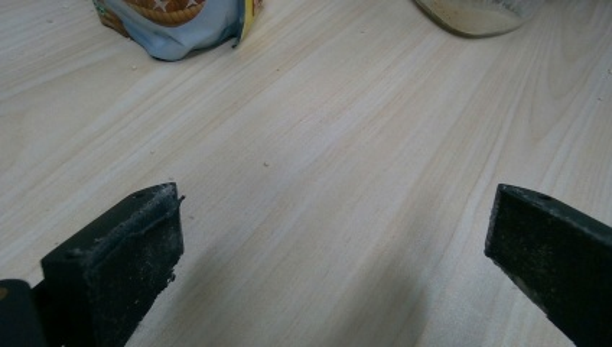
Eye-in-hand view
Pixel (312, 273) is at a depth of 11.0 centimeters.
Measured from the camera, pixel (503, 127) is 15.8 centimeters away.
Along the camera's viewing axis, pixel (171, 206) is 8.1 centimeters out.
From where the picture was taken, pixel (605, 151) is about 15.7 centimeters away.
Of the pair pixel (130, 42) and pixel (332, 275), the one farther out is pixel (130, 42).
